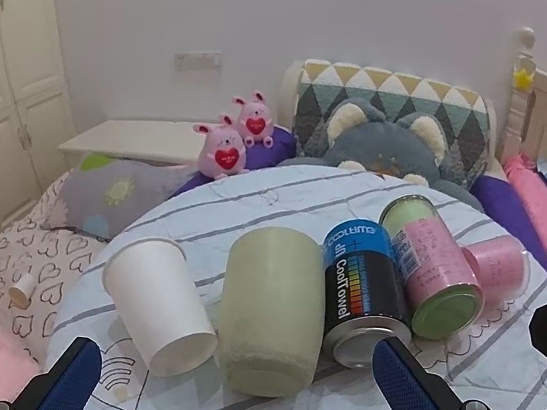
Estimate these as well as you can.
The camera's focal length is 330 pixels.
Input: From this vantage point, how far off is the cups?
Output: Approx. 21.1 cm.
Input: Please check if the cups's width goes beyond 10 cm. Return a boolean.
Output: False
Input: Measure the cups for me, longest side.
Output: Approx. 10.1 cm.
